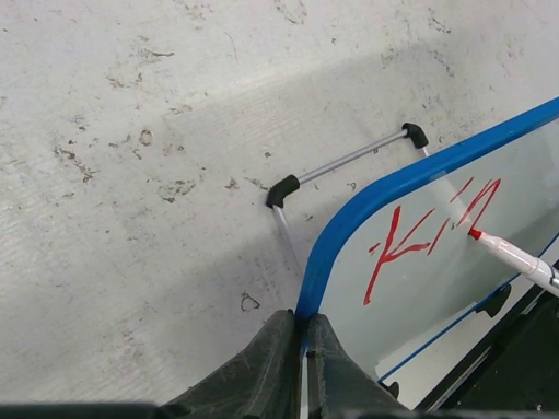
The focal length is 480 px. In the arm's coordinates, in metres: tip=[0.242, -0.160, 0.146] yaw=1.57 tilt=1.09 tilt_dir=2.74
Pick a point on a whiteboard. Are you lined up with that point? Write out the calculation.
Whiteboard: pixel (400, 274)
Spot straight below the gripper: (162, 312)
Offset right in the picture: about 0.043 m
Offset up in the picture: about 0.017 m
Picture right, in the arm's axes = (cos(yaw), sin(yaw)) = (cos(1.57), sin(1.57)) = (0.001, 1.000)
Picture up, in the arm's axes = (-sin(yaw), cos(yaw)) = (-1.000, 0.001)
Move = offset right * picture right + offset up * picture up = 0.043 * (0.001, 1.000) + 0.017 * (-1.000, 0.001) = (-0.017, 0.043) m
New position = tip + move = (0.242, -0.160) + (-0.017, 0.043) = (0.225, -0.117) m
Length of the move = sqrt((-0.017)^2 + 0.043^2) = 0.046 m
Lined up (within 0.02 m)? 0.046 >= 0.02, so no
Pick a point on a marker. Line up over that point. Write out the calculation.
Marker: pixel (542, 274)
Spot straight below the gripper: (162, 312)
Offset right in the picture: about 0.114 m
Offset up in the picture: about 0.019 m
Picture right, in the arm's axes = (cos(yaw), sin(yaw)) = (cos(1.57), sin(1.57)) = (0.001, 1.000)
Picture up, in the arm's axes = (-sin(yaw), cos(yaw)) = (-1.000, 0.001)
Move = offset right * picture right + offset up * picture up = 0.114 * (0.001, 1.000) + 0.019 * (-1.000, 0.001) = (-0.019, 0.114) m
New position = tip + move = (0.242, -0.160) + (-0.019, 0.114) = (0.223, -0.046) m
Length of the move = sqrt((-0.019)^2 + 0.114^2) = 0.116 m
Lined up before moving (within 0.02 m)? 0.116 >= 0.02, so no
